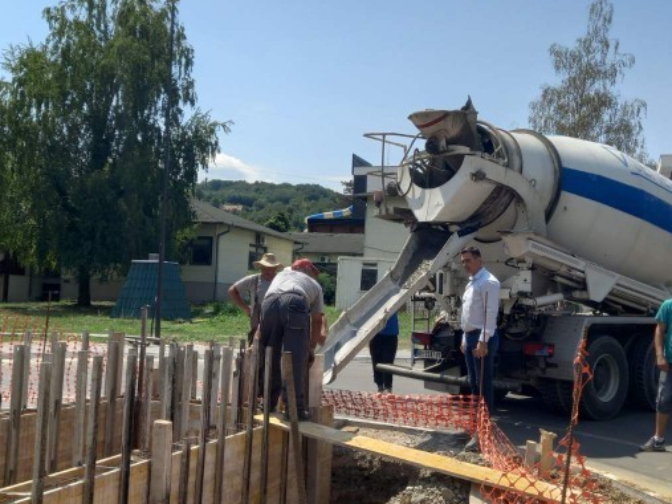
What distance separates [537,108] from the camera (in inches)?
1246

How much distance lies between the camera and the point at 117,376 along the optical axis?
14.9 feet

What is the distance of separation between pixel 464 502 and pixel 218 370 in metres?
2.06

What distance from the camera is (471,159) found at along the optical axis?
8.60 meters

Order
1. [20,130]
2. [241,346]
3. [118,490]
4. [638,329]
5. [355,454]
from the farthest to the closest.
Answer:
[20,130], [638,329], [355,454], [241,346], [118,490]

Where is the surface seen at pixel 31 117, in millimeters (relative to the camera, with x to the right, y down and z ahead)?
(-11792, -5208, 30823)

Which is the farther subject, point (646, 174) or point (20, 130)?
point (20, 130)

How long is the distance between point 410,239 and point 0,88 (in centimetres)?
2622

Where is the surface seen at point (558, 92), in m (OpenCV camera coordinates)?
(9.17, -6.57, 31.40)

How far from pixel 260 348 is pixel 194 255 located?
31868mm

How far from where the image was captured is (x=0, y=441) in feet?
16.3

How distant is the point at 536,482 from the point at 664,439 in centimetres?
423

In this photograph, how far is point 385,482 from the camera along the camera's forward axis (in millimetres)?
6495

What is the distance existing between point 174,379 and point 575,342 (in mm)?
5829

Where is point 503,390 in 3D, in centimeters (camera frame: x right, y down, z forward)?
(220, 183, 1001)

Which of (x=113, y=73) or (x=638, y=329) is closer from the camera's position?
(x=638, y=329)

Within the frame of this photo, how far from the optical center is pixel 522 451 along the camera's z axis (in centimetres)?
703

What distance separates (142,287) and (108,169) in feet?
24.1

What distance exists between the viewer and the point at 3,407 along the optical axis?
5.90 metres

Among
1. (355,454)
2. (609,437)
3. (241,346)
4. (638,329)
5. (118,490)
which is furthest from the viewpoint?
(638,329)

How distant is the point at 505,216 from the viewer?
30.2 ft

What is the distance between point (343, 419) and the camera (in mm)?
7610
